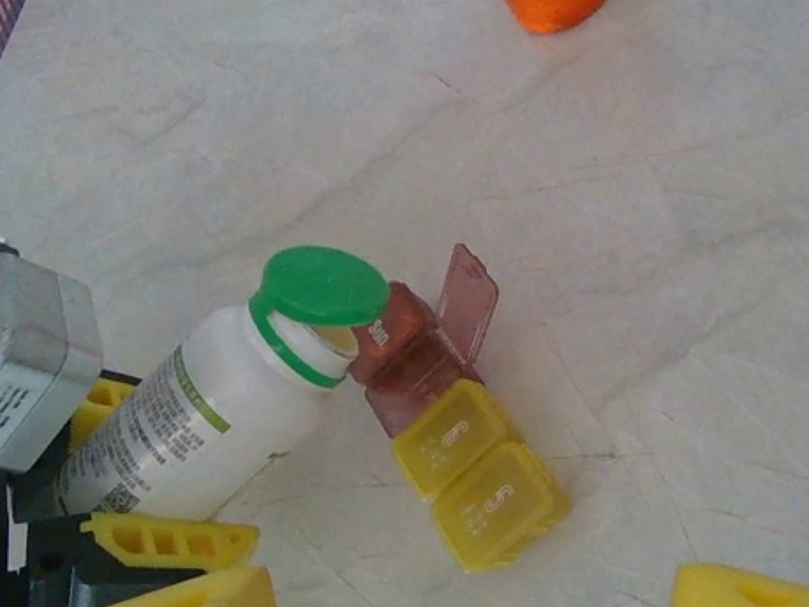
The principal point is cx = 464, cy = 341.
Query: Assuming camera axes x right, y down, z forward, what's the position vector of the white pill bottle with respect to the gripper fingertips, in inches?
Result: (-2.6, -0.8, 4.4)
